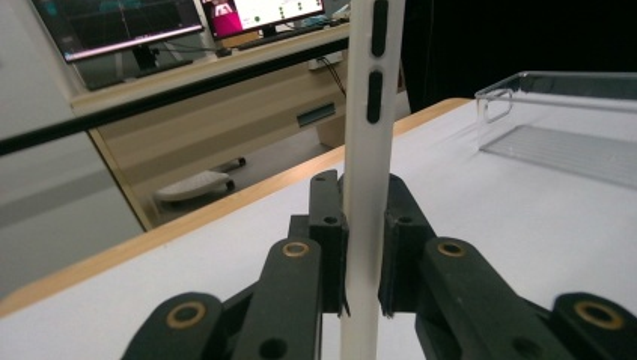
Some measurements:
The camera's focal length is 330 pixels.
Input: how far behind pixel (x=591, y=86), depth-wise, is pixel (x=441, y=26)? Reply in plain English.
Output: The front-to-back separation from pixel (x=591, y=86) back to pixel (x=441, y=26) is 907 millimetres.
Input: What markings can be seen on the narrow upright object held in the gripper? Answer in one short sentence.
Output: It has dark, elongated oval shapes near its top.
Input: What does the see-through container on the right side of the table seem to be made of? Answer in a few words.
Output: Clear plastic
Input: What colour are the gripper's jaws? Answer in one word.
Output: Black
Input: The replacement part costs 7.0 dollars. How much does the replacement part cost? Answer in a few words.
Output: 7.0 dollars
